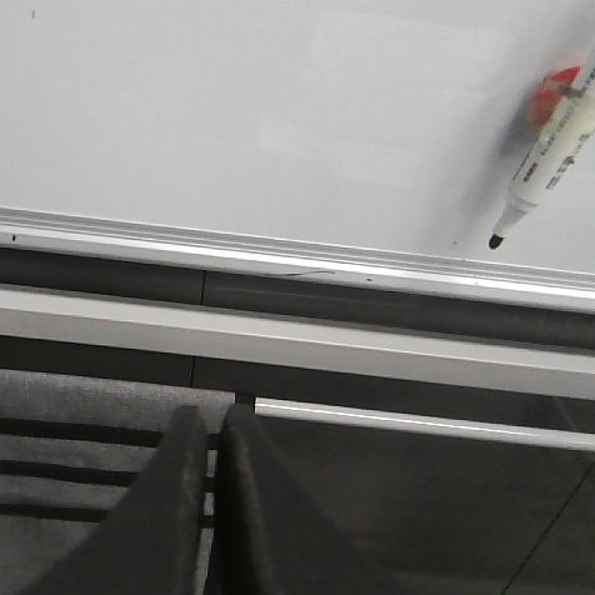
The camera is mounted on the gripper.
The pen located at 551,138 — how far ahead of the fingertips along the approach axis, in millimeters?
135
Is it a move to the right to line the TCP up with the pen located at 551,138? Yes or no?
Yes
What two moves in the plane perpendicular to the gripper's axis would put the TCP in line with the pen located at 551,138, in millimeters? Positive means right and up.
[127, 38]
